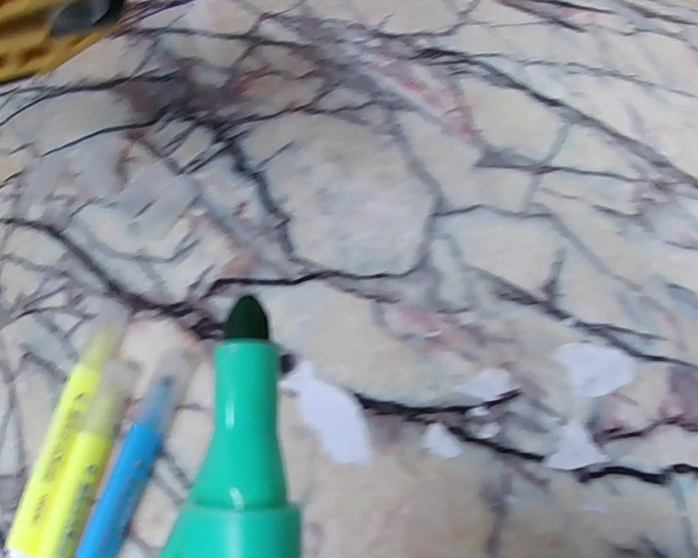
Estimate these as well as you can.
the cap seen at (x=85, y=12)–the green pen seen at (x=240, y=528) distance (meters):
0.133
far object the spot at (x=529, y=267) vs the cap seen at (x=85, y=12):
spot at (x=529, y=267)
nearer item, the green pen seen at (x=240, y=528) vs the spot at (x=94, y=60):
green pen seen at (x=240, y=528)
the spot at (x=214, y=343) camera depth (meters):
0.258
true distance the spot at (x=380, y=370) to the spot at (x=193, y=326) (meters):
0.091
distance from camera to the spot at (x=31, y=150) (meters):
0.368
